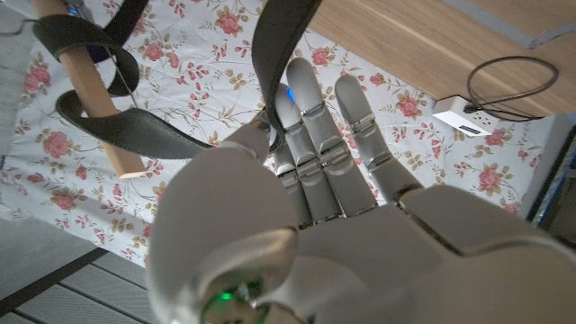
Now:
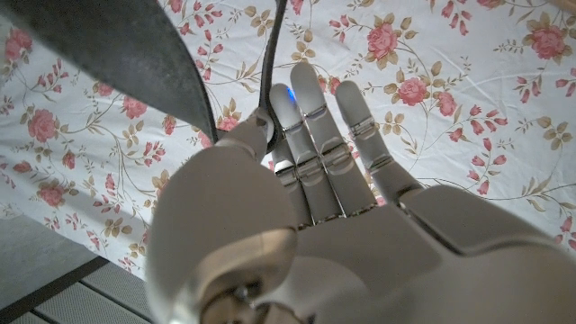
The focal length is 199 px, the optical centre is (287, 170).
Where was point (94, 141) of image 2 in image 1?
[104, 158]
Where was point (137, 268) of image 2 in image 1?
[137, 257]
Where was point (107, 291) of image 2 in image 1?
[87, 291]
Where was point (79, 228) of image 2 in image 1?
[87, 226]
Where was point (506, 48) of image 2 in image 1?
[386, 110]
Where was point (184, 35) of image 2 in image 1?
[180, 84]
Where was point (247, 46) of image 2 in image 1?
[226, 96]
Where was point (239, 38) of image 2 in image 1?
[221, 90]
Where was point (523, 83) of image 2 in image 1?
[395, 131]
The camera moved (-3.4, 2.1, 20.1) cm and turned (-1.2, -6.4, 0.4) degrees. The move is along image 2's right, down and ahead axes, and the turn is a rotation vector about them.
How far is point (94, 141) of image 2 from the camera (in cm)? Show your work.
Match in image 1: (104, 158)
Lens distortion: small
With the camera's turn undone = (104, 158) rotated by (1.2, 6.4, -0.4) degrees = (141, 156)
Disparity in x = 141 - 94 = 47 px
Pixels from centre = 141 - 287 = -146 px
Depth = (focal length * move right - pixels from centre * move ahead) / disparity = (199 * (-3.4) - (-146) * 20.1) / 47 = (-676.6 - (-2934.6)) / 47 = 2258 / 47 = 48.0 cm
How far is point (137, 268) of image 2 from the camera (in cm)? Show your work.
Match in image 1: (137, 257)
Lens distortion: small, but non-square pixels can throw off triangulation
Estimated depth: about 48.9 cm
